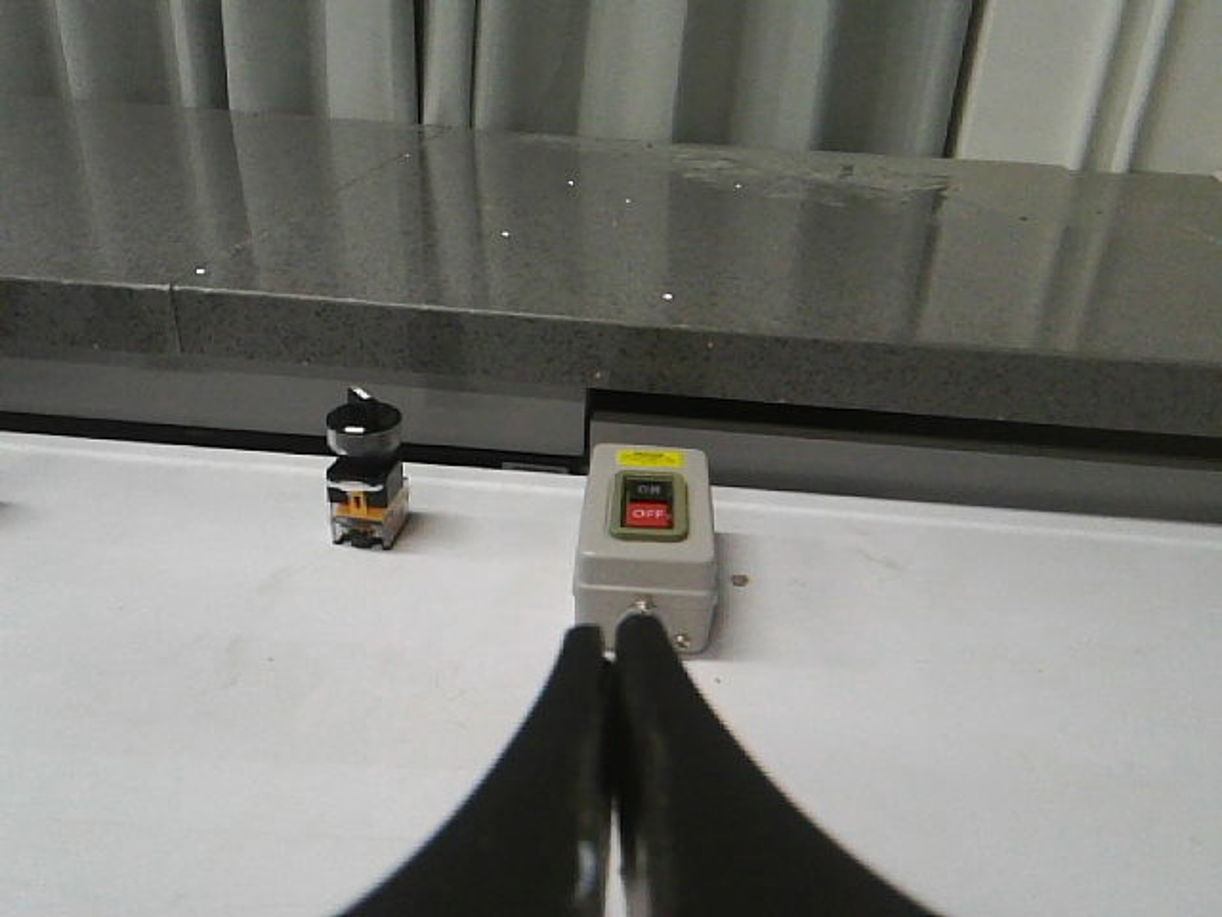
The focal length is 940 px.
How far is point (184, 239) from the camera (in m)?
0.58
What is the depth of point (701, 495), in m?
0.42
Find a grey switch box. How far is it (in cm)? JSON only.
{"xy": [646, 553], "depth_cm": 37.8}
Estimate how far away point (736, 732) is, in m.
0.36
